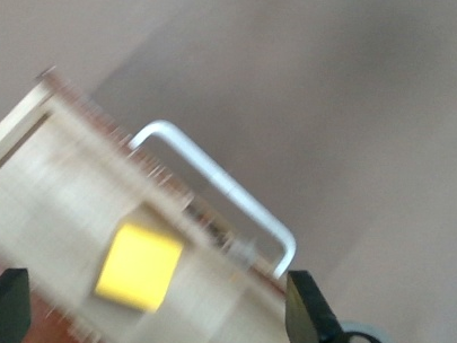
Input: How wide is the yellow block where the fingers would close on it?
A) 2.3 centimeters
B) 5.0 centimeters
Output: B
